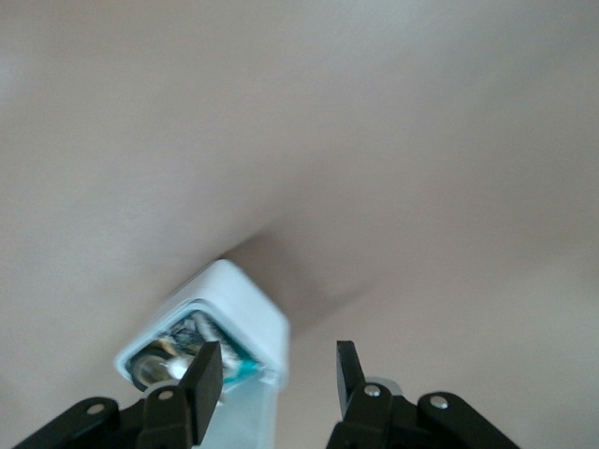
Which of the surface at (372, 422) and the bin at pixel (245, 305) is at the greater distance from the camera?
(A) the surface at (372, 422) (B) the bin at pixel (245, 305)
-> B
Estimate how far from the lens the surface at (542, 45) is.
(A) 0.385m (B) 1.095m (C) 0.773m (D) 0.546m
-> A
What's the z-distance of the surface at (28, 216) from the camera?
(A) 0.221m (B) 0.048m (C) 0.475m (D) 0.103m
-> C
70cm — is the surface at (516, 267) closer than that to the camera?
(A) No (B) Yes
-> B
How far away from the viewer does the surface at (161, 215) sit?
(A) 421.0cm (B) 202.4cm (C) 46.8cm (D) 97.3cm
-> C
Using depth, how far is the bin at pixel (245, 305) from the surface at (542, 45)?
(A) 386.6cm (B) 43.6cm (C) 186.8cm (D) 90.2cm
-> B
